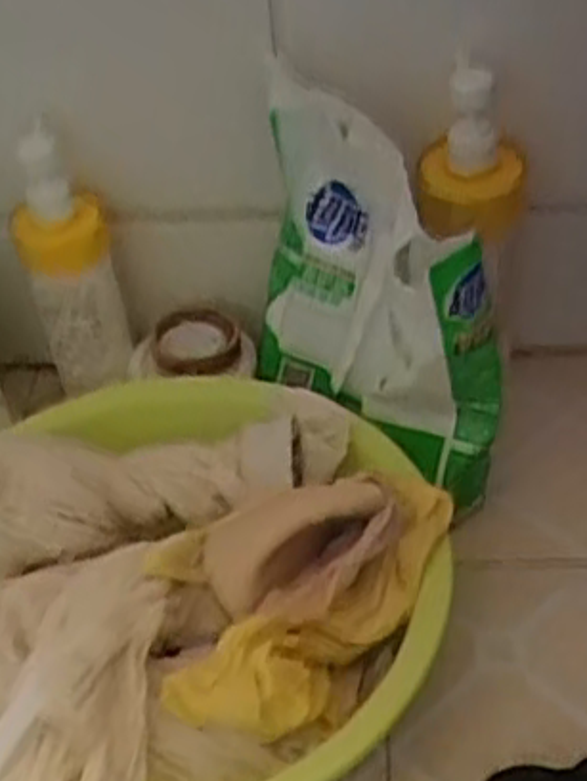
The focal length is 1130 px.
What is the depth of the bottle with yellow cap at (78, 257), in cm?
86.7
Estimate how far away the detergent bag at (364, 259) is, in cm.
81.3
